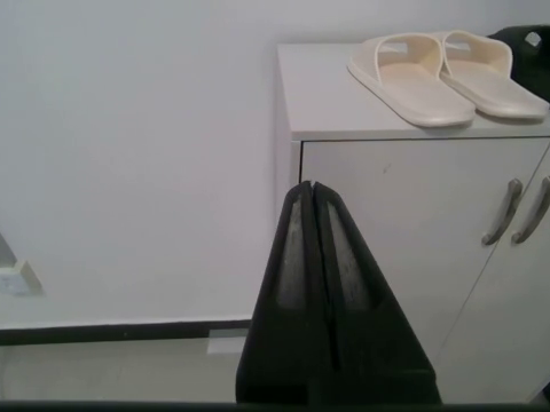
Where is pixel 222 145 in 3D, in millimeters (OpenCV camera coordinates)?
(-93, -106, 653)

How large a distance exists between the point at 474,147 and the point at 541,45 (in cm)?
18.9

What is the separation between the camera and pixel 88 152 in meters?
0.64

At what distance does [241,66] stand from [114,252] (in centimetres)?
47.4

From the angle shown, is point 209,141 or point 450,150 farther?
point 209,141

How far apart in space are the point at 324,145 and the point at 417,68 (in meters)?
0.18

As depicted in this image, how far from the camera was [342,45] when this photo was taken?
1.849 feet

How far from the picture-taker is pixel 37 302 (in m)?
0.86

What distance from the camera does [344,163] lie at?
356mm

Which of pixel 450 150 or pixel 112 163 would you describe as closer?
pixel 450 150

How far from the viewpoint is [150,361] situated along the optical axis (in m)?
0.93

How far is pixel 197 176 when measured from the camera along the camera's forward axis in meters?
0.69

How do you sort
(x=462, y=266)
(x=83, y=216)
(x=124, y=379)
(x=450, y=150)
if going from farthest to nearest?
(x=124, y=379) → (x=83, y=216) → (x=462, y=266) → (x=450, y=150)

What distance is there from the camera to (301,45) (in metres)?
0.56

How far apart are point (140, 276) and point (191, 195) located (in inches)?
10.40

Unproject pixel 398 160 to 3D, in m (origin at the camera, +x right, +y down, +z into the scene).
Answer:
(0.120, -0.044, 0.361)

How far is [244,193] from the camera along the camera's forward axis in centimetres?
71.4

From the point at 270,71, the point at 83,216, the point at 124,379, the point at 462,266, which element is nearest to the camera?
the point at 462,266

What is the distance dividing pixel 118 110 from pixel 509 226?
1.929 ft

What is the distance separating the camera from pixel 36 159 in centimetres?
63.9

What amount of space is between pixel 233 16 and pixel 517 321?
64.0 cm

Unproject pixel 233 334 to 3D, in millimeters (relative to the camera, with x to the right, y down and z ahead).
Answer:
(-114, 345, 983)

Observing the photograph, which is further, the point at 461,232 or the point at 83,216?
the point at 83,216
